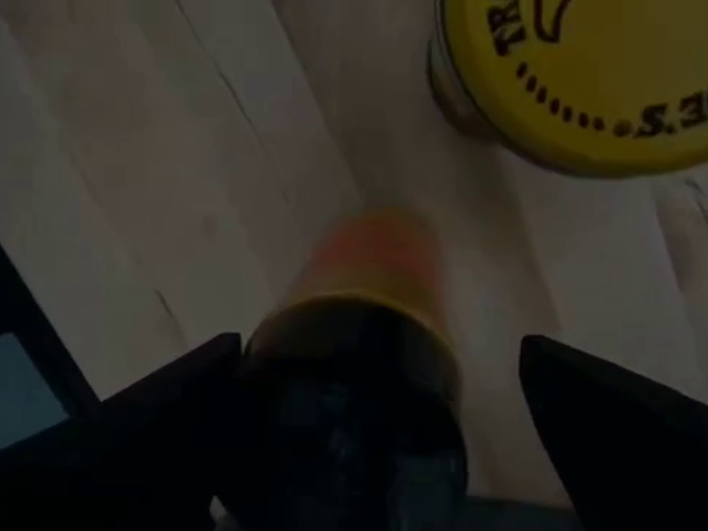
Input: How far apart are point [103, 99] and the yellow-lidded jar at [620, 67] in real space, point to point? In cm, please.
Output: 17.7 centimetres
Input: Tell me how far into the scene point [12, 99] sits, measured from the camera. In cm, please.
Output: 18.1 centimetres
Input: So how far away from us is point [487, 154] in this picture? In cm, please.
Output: 16.9 centimetres
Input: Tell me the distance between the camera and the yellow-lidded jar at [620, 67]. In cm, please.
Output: 5.8 centimetres
